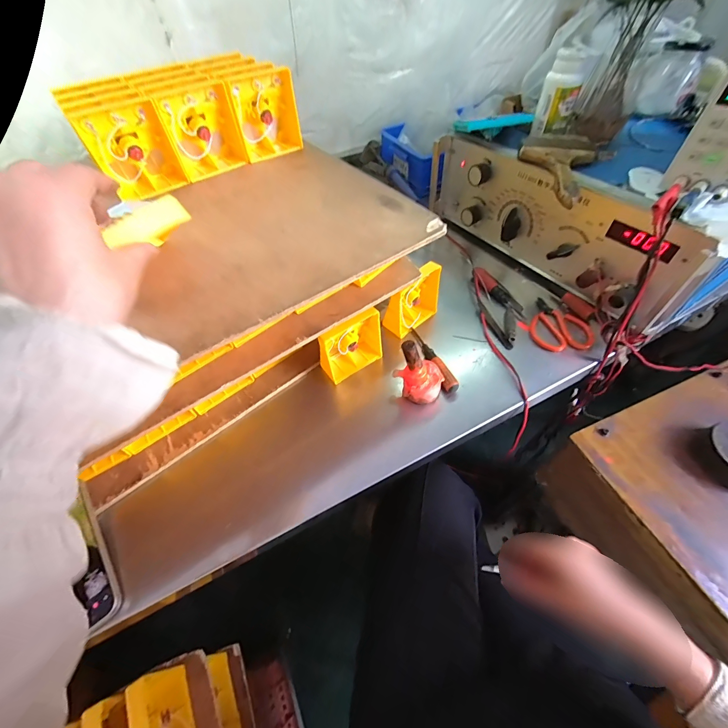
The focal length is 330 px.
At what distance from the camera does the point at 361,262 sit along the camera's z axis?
0.30 m

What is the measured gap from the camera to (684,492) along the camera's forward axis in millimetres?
450

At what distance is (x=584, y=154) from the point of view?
1.546ft

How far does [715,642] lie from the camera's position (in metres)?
0.39

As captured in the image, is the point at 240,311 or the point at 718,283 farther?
the point at 718,283

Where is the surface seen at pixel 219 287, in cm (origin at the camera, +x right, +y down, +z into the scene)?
(-13.1, -6.9, 29.5)

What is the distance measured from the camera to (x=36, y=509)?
0.525ft

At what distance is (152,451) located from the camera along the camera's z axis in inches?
15.97

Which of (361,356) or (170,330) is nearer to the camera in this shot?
(170,330)

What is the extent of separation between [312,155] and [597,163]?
411mm

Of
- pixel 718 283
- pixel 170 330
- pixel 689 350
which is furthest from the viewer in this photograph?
pixel 689 350

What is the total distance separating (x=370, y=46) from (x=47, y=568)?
95.5 centimetres

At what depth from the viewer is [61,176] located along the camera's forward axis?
7.26 inches

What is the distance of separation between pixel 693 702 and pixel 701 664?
30 mm

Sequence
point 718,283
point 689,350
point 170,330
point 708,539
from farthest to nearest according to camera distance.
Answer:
point 689,350 > point 718,283 > point 708,539 > point 170,330

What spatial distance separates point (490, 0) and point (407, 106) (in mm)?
255

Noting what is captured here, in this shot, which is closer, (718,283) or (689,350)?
(718,283)

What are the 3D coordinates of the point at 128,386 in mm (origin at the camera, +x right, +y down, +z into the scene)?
(-130, 12, 180)

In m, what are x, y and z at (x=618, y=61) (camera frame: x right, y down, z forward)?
(0.362, -0.430, 0.465)

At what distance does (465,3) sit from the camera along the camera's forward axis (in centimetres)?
69.9

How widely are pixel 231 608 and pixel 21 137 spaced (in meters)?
1.11

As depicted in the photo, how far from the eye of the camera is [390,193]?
36.5 cm

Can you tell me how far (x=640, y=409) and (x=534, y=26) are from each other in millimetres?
993
